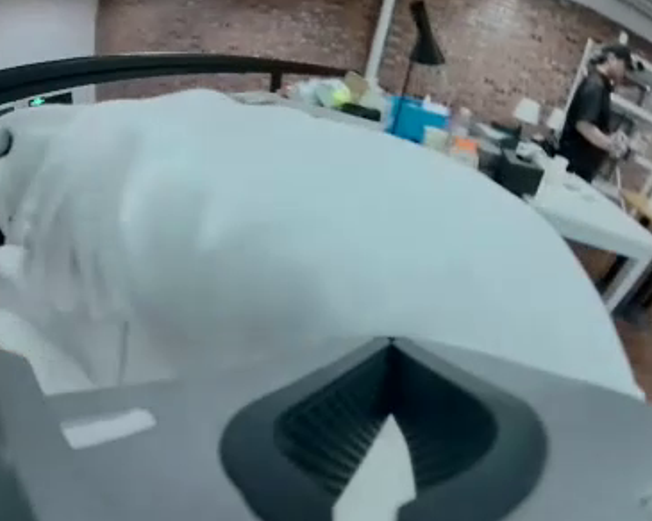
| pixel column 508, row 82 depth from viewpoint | 188.9cm |
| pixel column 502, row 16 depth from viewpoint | 154.3cm |
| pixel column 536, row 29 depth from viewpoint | 146.2cm |
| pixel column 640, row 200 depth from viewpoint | 101.3cm |
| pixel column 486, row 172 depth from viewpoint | 81.8cm |
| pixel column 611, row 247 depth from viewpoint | 57.5cm |
